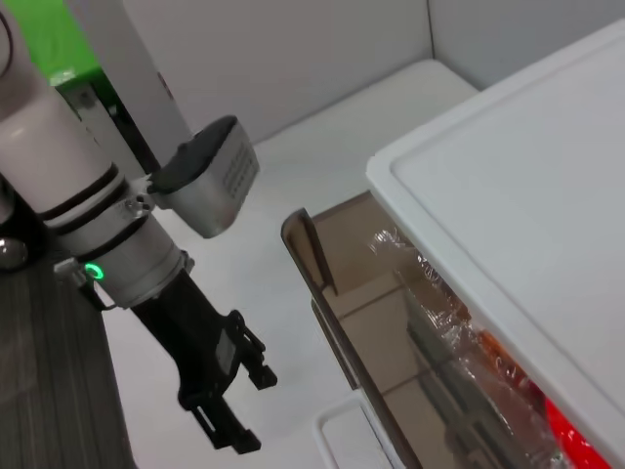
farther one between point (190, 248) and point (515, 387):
point (190, 248)
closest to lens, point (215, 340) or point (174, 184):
point (174, 184)
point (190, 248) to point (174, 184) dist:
38 cm
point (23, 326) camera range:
185 cm
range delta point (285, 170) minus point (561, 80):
45 cm
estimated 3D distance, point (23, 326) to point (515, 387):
182 cm
